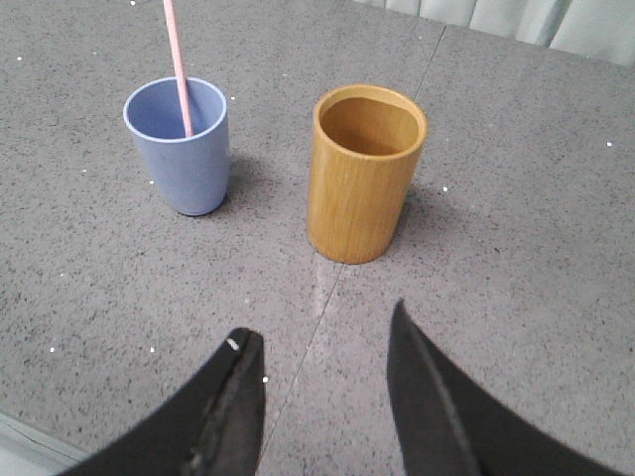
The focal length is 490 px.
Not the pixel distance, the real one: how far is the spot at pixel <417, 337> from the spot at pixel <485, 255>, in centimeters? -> Approximately 36.4 cm
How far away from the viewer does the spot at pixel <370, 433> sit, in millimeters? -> Approximately 342 mm
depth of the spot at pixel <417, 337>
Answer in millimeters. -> Approximately 102 mm
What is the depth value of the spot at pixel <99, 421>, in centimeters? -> Approximately 33.9 cm
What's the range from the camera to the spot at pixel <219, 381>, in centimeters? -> Approximately 8.6 cm
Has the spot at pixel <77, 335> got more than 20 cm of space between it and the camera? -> Yes
